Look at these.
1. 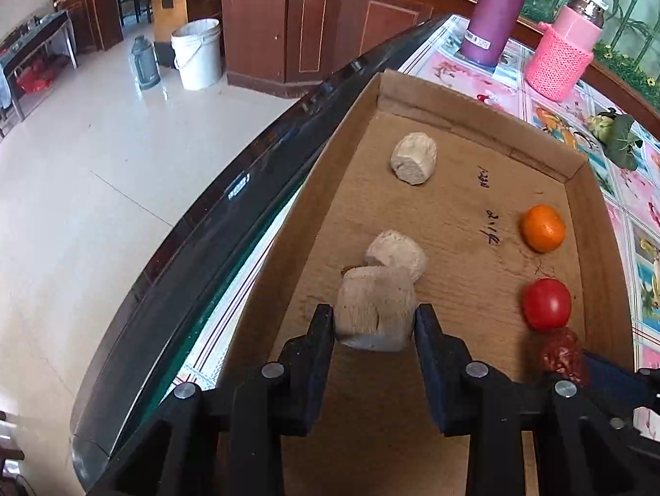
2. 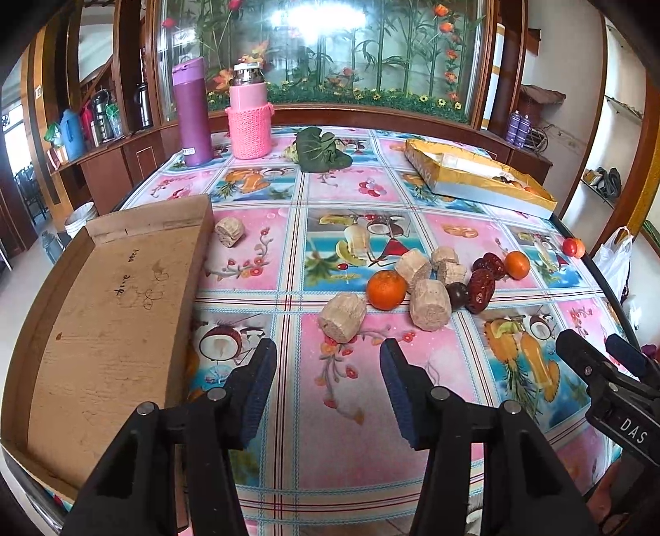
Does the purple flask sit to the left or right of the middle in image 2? Left
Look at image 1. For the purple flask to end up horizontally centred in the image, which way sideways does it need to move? Left
